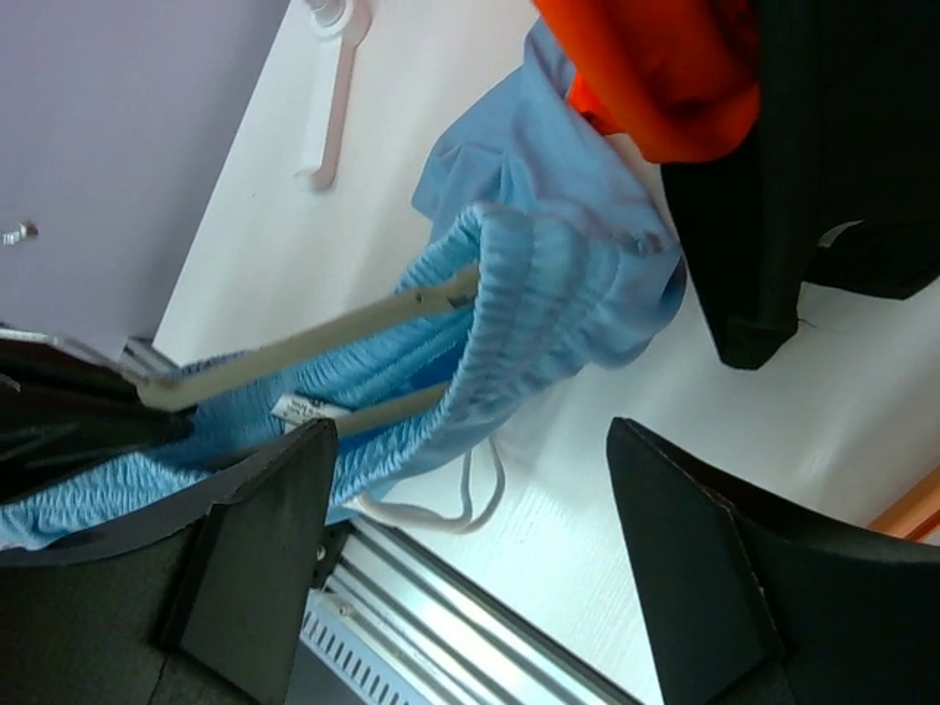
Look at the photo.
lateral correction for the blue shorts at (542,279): right
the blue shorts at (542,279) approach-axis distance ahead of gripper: 1.8 inches
